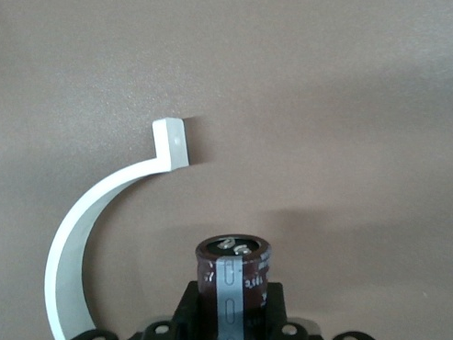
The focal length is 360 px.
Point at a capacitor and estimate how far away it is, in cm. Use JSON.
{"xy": [233, 261], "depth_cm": 12.6}
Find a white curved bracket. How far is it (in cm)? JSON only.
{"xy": [68, 314], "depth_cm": 20.0}
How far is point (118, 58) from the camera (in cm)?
18.7
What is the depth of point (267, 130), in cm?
18.6
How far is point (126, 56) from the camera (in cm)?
18.6
